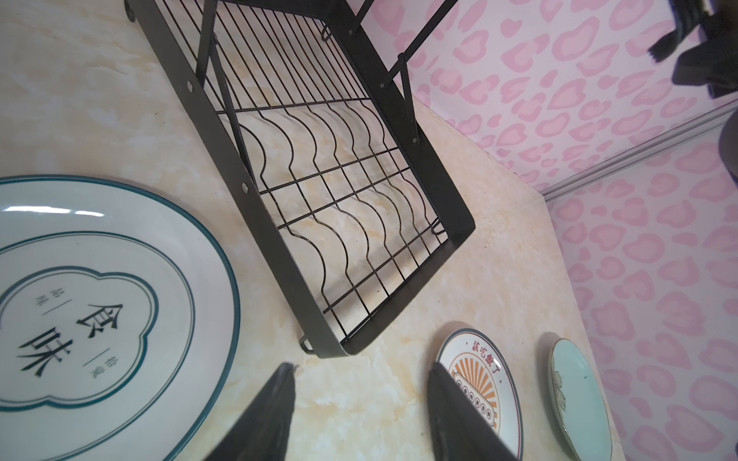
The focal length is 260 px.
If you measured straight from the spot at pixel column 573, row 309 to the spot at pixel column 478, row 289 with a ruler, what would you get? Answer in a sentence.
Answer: The Euclidean distance from the spot at pixel column 573, row 309 to the spot at pixel column 478, row 289 measures 40.1 cm.
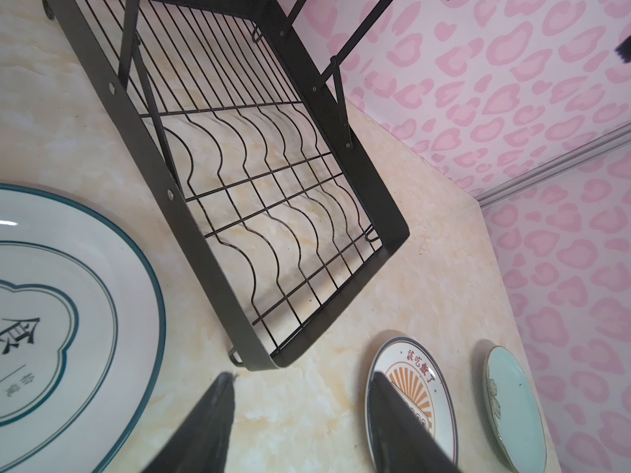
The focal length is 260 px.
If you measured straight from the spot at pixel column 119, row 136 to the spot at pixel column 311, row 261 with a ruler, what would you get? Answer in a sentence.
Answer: The Euclidean distance from the spot at pixel column 119, row 136 to the spot at pixel column 311, row 261 measures 24.0 cm.
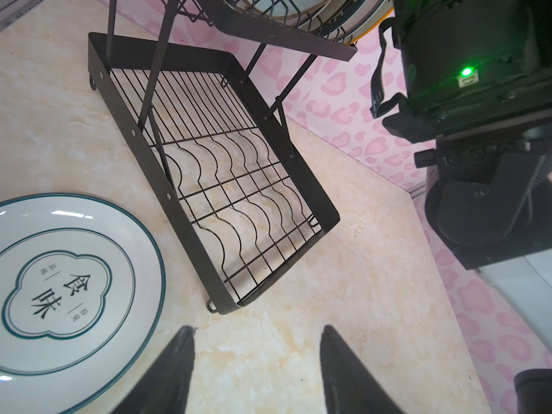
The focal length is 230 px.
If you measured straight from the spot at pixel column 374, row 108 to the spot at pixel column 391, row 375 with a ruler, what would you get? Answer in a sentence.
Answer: The Euclidean distance from the spot at pixel column 374, row 108 to the spot at pixel column 391, row 375 measures 48.0 cm.
